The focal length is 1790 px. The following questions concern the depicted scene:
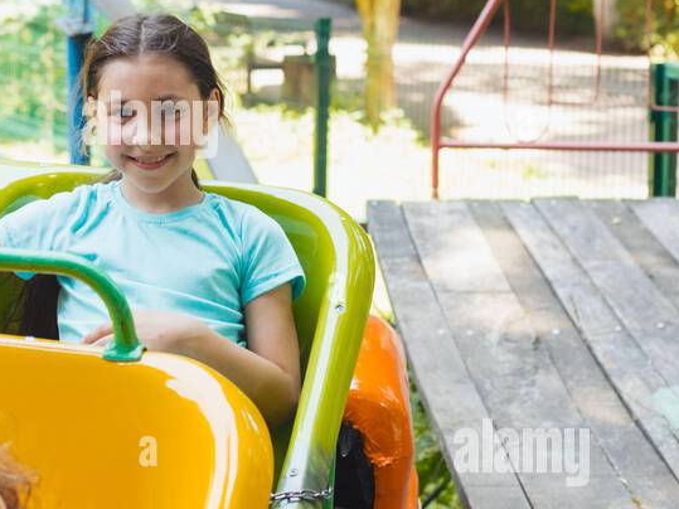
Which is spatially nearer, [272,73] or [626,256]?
[626,256]

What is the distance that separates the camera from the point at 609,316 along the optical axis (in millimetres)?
4370

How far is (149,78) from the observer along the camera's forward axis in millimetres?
2478

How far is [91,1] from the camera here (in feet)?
13.9

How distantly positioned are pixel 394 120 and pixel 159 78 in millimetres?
10874

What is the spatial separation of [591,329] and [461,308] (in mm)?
354

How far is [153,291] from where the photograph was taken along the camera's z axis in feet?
8.27

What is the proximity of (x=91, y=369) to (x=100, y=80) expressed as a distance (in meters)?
0.62

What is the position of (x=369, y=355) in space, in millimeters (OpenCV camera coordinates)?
(46, 158, 2832)

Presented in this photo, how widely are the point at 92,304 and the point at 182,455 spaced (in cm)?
61

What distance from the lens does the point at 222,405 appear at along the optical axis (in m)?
1.98

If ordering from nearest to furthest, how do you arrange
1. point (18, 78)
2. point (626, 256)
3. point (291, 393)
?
point (291, 393) → point (626, 256) → point (18, 78)

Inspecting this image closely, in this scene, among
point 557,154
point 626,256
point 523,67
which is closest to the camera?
point 626,256

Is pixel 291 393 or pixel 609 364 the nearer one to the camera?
pixel 291 393

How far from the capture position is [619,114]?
14666 millimetres

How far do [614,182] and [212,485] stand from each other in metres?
10.1

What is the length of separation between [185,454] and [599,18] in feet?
17.3

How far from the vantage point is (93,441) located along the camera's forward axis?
208 centimetres

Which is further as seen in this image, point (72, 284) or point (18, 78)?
point (18, 78)

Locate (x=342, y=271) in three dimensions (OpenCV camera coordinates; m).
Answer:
(0.00, 0.02, 2.52)

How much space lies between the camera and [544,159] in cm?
1234

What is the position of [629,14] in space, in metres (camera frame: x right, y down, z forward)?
(2.86, -2.39, 18.14)

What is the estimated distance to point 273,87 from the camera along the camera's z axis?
1402 cm
